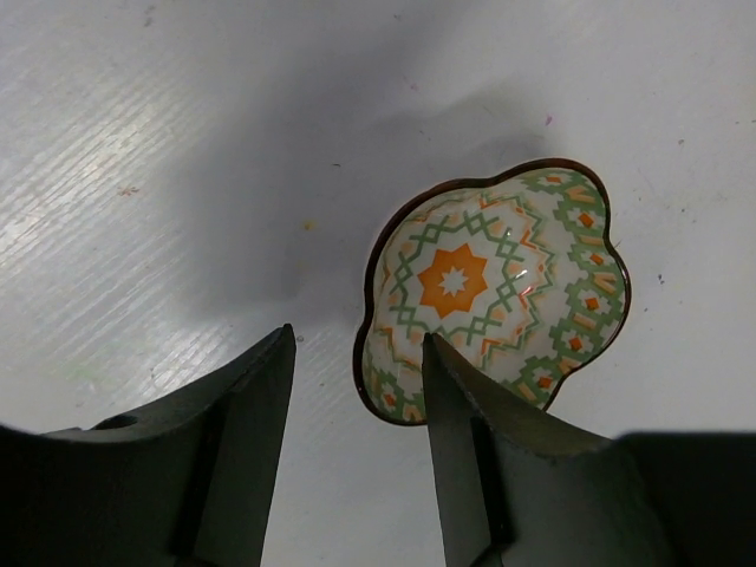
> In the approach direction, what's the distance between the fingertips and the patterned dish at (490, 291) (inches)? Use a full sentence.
Looking down the gripper's axis, the fingertips are behind the patterned dish at (490, 291) by 1.3 in.
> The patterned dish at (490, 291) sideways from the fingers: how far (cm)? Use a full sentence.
Seen from the wrist camera, the patterned dish at (490, 291) is offset from the fingertips by 5.0 cm to the right.
